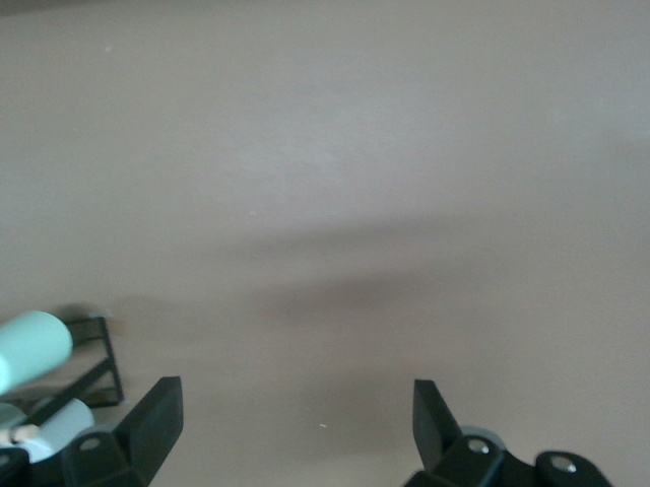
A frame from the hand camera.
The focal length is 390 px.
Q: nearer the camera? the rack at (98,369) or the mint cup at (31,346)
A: mint cup
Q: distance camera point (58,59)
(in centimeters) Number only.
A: 49.7
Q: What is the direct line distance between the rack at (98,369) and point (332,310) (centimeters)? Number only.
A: 32.4
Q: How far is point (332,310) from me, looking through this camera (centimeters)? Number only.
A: 55.2
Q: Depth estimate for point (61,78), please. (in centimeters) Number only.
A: 50.1
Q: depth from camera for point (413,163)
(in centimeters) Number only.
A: 52.2
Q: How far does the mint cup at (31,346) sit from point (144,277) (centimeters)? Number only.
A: 15.0
